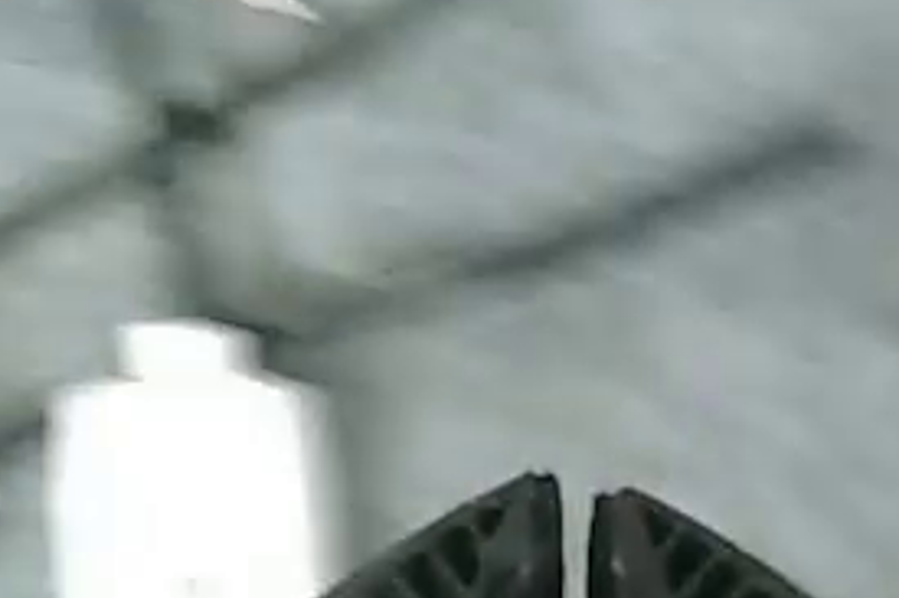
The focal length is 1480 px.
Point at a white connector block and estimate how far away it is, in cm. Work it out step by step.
Position in the image: (191, 462)
Endpoints: (54, 554), (334, 528)
Apparent size = sqrt((334 - 54)^2 + (554 - 528)^2) = 281 px
True size: about 4.0 cm
Depth = focal length * true size / apparent size = 1480 * 4.0 / 281 = 21.1 cm
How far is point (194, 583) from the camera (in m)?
0.200
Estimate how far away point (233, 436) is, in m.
0.205
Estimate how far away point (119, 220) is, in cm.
21.1
